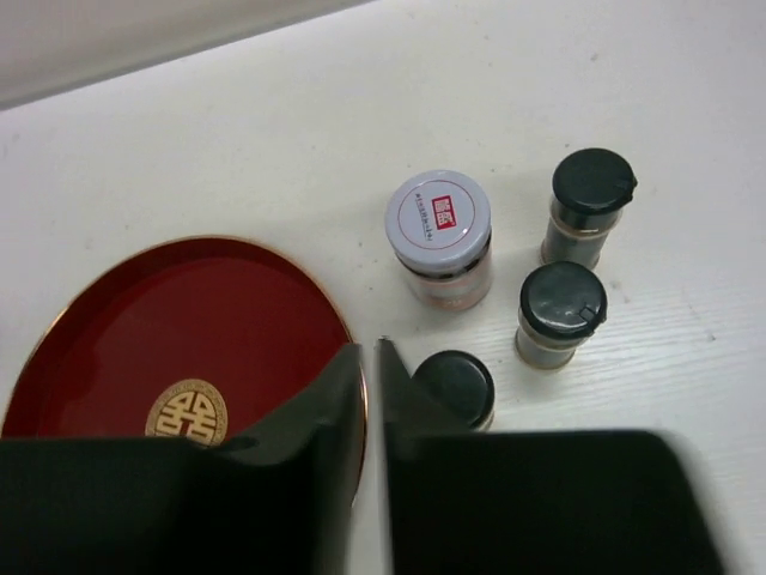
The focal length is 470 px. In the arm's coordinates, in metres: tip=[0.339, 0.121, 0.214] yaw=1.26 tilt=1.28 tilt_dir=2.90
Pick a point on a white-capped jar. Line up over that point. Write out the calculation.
White-capped jar: pixel (437, 215)
Going straight down, the gripper lands at: (447, 424)
Offset right in the image ≈ 0.013 m (as if seen from straight overhead; perspective puts the point's pixel left of the landing spot)
Offset up in the image ≈ 0.105 m
Image right, in the arm's axes = (cos(yaw), sin(yaw)) = (cos(1.26), sin(1.26)) = (0.306, 0.952)
Image up, in the arm's axes = (-sin(yaw), cos(yaw)) = (-0.952, 0.306)
Move = offset right × image right + offset up × image up = 0.013 × (0.306, 0.952) + 0.105 × (-0.952, 0.306) = (-0.096, 0.045) m
Target = tip + move = (0.339, 0.121) + (-0.096, 0.045) = (0.243, 0.166) m
Distance to move = √((-0.096)² + 0.045²) = 0.106 m
Lined up already (within 0.02 m)? 0.106 ≥ 0.02, so no
